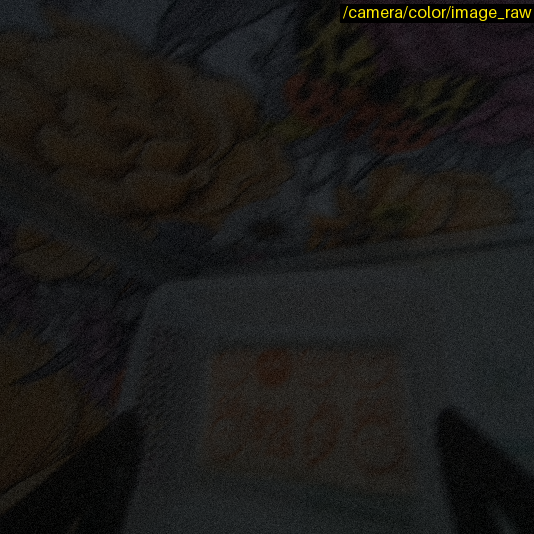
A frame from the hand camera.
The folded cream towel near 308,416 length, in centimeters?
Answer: Roughly 25.0 cm.
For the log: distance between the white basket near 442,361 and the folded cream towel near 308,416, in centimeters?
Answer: Roughly 16.8 cm.
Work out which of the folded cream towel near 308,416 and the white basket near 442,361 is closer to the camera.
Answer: The white basket.
